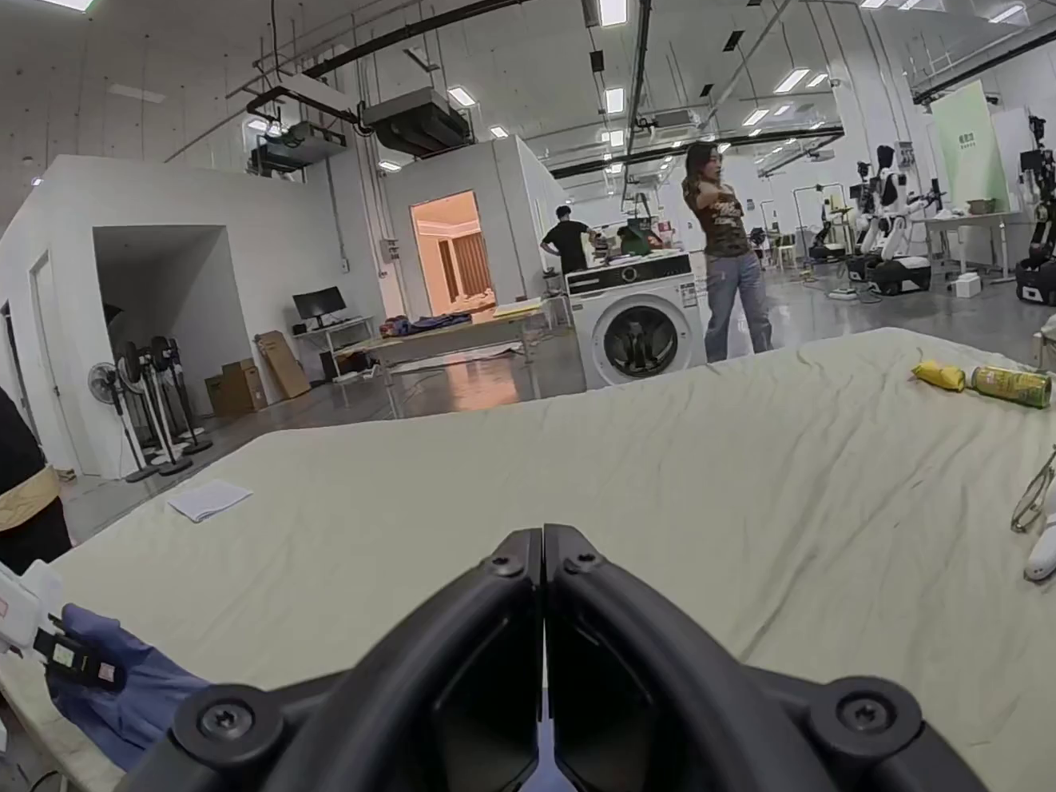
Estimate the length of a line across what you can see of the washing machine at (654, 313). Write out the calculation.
Real span ≈ 62.0 cm
Endpoints: (576, 330), (704, 303)
Span in the image = √((704 - 576)² + (330 - 303)²) = 131 px
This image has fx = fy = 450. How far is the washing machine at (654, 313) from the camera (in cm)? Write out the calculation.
Distance = focal length × real span / span in the image = 450 × 62.0 / 131 = 213.0 cm
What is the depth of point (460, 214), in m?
7.38
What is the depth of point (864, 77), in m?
5.12
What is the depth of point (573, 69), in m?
8.37
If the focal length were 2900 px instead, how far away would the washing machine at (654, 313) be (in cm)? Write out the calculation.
Distance = focal length × real span / span in the image = 2900 × 62.0 / 131 = 1372.5 cm
